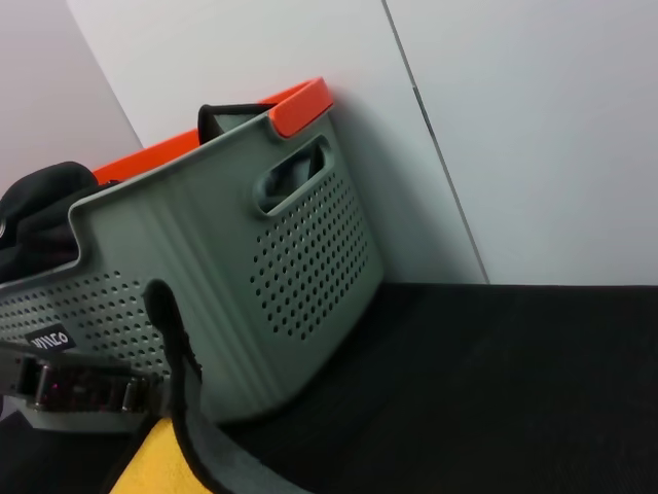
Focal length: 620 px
I'm wondering how far the point at (23, 431) is from the box at pixel (238, 279). Give it in cm. -> About 35.4 centimeters, straight-line.
Find the real distance, not the image one, between the point at (424, 103) and the point at (536, 196). Give it in cm. -> Somewhere around 10.9 centimeters.
The box at pixel (238, 279) is less than 20 centimeters from camera, true? -> no
What's the range from the camera to the point at (586, 59)? Give it in cm. -> Around 39.4 centimeters.
Estimate the distance from the camera to the point at (536, 196). Give it in cm. -> 46.1 centimeters or so.
